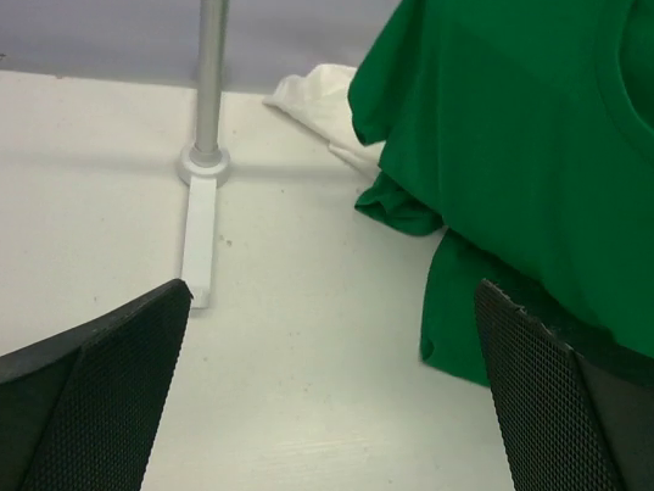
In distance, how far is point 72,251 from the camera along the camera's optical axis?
0.501 meters

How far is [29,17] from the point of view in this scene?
0.592 m

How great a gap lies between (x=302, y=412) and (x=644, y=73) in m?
0.394

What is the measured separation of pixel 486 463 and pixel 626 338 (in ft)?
0.631

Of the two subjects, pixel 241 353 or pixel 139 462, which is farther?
pixel 241 353

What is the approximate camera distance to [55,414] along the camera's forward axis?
0.086m

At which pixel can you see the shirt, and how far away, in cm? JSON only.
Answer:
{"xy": [553, 132], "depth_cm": 33.7}

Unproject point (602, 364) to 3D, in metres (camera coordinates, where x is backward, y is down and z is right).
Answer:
(-0.079, 0.021, 0.048)

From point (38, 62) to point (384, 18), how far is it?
465mm

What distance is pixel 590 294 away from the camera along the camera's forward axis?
375 millimetres

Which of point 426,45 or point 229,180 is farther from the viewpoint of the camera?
point 229,180

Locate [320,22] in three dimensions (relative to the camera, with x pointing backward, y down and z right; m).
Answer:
(-0.636, -0.302, -0.008)

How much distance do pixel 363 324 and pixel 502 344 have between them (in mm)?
403

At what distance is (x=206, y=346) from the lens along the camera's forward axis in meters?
0.477

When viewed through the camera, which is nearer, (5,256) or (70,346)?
(70,346)

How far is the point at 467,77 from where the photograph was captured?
36.8cm

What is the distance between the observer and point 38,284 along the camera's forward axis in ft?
1.564

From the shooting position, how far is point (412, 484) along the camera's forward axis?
44.5 centimetres
